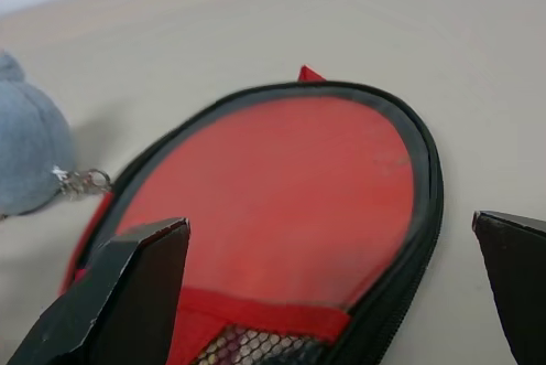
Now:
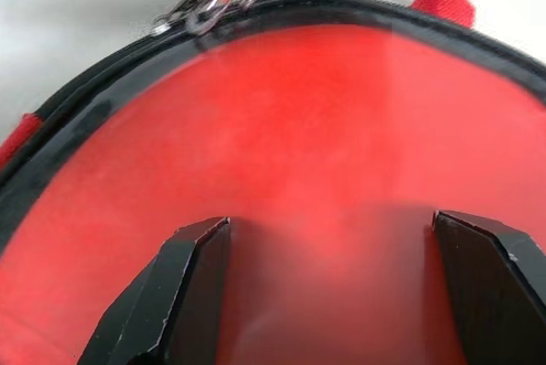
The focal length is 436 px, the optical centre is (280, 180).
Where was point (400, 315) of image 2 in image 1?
out of view
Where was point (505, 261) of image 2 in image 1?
on the gripper
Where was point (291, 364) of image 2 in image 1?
out of view
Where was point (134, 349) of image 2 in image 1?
on the gripper
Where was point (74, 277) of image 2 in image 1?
out of view
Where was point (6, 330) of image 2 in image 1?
out of view
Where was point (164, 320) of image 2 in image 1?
on the gripper
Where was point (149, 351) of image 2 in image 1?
on the gripper
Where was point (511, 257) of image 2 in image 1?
on the gripper
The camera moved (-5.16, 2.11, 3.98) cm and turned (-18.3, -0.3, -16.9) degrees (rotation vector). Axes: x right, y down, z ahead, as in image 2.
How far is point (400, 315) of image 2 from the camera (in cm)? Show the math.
In image 1: out of view, so can't triangulate
Depth ≈ 9.5 cm
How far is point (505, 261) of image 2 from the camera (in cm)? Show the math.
In image 1: it moves with the camera, so can't triangulate
Depth ≈ 7.1 cm
